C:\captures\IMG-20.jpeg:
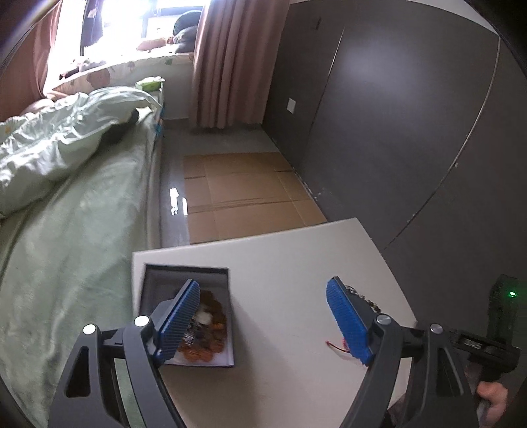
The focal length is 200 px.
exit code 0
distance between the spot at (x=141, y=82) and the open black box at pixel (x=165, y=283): 115.4 cm
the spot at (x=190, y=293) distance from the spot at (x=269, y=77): 163.3 cm
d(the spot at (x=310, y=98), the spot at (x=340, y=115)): 28.2 cm
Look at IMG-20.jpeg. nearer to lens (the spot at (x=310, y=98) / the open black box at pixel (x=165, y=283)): the open black box at pixel (x=165, y=283)
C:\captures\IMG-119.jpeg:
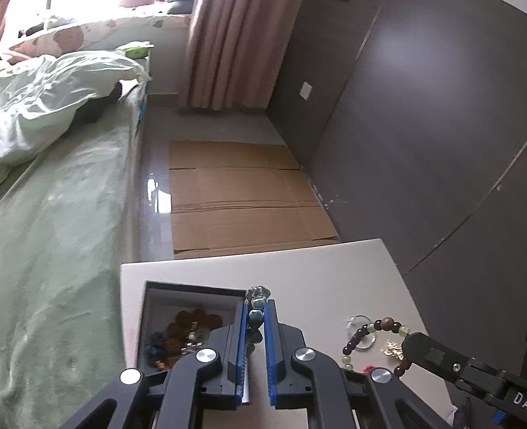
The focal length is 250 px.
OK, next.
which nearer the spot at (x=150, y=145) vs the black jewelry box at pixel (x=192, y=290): the black jewelry box at pixel (x=192, y=290)
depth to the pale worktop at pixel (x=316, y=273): 35.4 cm
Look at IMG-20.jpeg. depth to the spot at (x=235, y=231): 90.5 cm
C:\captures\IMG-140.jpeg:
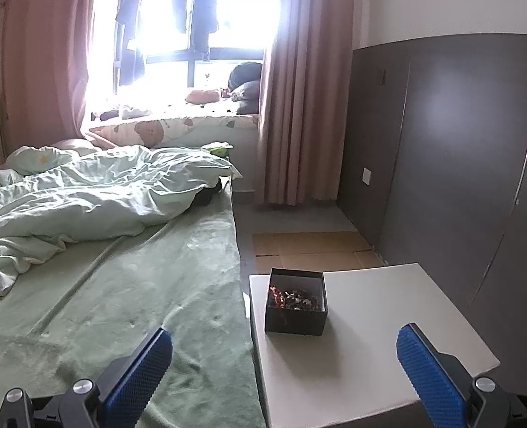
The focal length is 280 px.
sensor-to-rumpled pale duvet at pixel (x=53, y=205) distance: 72.5 cm
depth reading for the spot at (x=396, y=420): 33.1 cm
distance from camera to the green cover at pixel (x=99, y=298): 51.8 cm
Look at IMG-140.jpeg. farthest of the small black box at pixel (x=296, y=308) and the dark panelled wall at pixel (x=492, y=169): the dark panelled wall
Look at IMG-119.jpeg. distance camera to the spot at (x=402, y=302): 35.7 cm
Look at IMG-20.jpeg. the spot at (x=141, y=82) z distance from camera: 75.3 cm
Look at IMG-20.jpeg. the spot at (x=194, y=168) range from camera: 114.5 cm
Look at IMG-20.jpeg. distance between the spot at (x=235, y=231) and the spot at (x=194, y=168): 53.1 cm
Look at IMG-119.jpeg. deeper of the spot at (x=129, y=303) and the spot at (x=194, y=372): the spot at (x=129, y=303)
